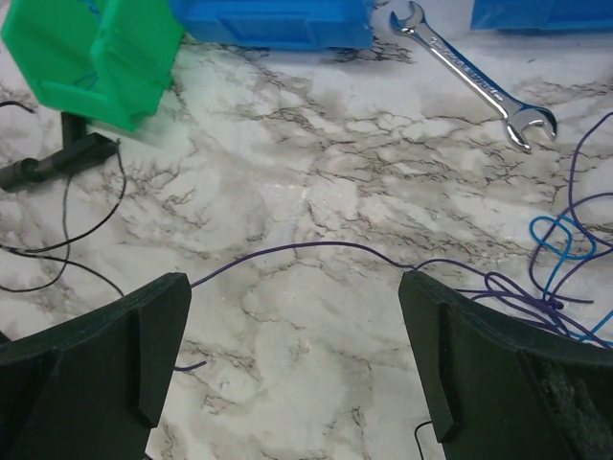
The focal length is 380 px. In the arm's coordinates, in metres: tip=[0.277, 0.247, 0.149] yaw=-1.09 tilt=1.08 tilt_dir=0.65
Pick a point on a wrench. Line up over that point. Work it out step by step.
Wrench: at (520, 115)
Where the gripper would land: (357, 290)
Offset right in the image: about 0.117 m
Offset up in the image: about 0.115 m
Image right, in the arm's axes = (cos(yaw), sin(yaw)) = (cos(-1.09), sin(-1.09)) = (0.462, -0.887)
Image up, in the arm's axes = (-sin(yaw), cos(yaw)) = (0.887, 0.462)
Move = offset right * image right + offset up * image up = 0.117 * (0.462, -0.887) + 0.115 * (0.887, 0.462) = (0.156, -0.051) m
Target = tip + move = (0.277, 0.247) + (0.156, -0.051) = (0.433, 0.196) m
Distance to move = sqrt(0.156^2 + (-0.051)^2) = 0.164 m
Already lined up (within 0.02 m)? 0.164 >= 0.02, so no
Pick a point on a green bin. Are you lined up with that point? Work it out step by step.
Green bin: at (94, 59)
Where the gripper would land: (357, 290)
Offset right in the image: about -0.178 m
Offset up in the image: about 0.173 m
Image right, in the arm's axes = (cos(yaw), sin(yaw)) = (cos(-1.09), sin(-1.09)) = (0.462, -0.887)
Image up, in the arm's axes = (-sin(yaw), cos(yaw)) = (0.887, 0.462)
Move = offset right * image right + offset up * image up = -0.178 * (0.462, -0.887) + 0.173 * (0.887, 0.462) = (0.071, 0.238) m
Target = tip + move = (0.277, 0.247) + (0.071, 0.238) = (0.348, 0.485) m
Distance to move = sqrt(0.071^2 + 0.238^2) = 0.248 m
Lined up (within 0.02 m)? 0.248 >= 0.02, so no
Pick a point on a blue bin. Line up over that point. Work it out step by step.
Blue bin: at (282, 24)
Where the gripper would land: (357, 290)
Offset right in the image: about -0.037 m
Offset up in the image: about 0.188 m
Image right, in the arm's axes = (cos(yaw), sin(yaw)) = (cos(-1.09), sin(-1.09)) = (0.462, -0.887)
Image up, in the arm's axes = (-sin(yaw), cos(yaw)) = (0.887, 0.462)
Move = offset right * image right + offset up * image up = -0.037 * (0.462, -0.887) + 0.188 * (0.887, 0.462) = (0.150, 0.120) m
Target = tip + move = (0.277, 0.247) + (0.150, 0.120) = (0.427, 0.367) m
Distance to move = sqrt(0.150^2 + 0.120^2) = 0.192 m
Already lined up (within 0.02 m)? 0.192 >= 0.02, so no
